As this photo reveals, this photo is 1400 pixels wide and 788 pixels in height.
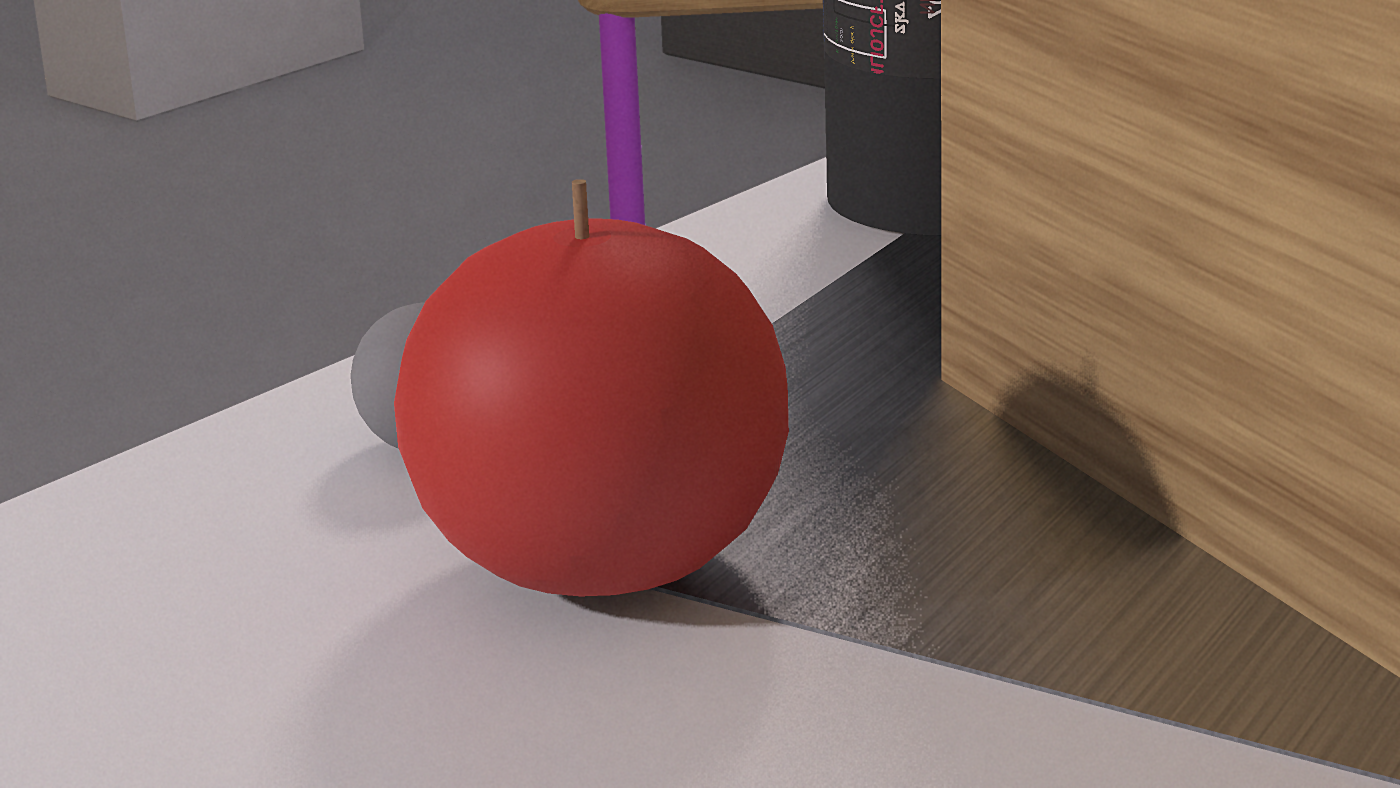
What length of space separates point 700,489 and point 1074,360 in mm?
98

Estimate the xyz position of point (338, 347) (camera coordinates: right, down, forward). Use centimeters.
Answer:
(-35.8, -4.6, 250.9)

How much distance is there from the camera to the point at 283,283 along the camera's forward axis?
8.781 ft

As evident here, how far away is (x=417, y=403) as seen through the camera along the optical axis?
43.8cm

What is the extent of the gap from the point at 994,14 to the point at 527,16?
10.393 feet

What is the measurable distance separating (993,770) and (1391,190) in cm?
11.1

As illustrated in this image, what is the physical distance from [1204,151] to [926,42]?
17.2 cm

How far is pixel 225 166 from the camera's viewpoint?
3043mm

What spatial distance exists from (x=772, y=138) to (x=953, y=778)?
268.4cm

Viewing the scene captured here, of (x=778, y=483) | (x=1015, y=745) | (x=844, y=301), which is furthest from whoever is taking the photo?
(x=844, y=301)

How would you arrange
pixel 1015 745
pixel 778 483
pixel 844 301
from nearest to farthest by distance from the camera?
pixel 1015 745
pixel 778 483
pixel 844 301

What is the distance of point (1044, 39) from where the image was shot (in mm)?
478

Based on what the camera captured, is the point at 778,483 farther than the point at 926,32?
No

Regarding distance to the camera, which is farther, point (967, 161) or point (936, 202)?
point (936, 202)

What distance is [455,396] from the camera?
0.429 meters

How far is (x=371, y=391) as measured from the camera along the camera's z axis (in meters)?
0.505

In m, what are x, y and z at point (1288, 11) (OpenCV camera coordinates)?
(0.095, -0.062, 0.411)

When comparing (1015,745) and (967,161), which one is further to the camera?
(967,161)

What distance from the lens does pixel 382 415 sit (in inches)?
19.91

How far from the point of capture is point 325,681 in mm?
437

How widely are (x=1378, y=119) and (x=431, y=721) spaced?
0.597 ft

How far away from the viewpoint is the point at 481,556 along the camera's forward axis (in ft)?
1.452

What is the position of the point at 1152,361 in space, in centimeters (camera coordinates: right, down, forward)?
(8.4, -0.6, 46.8)
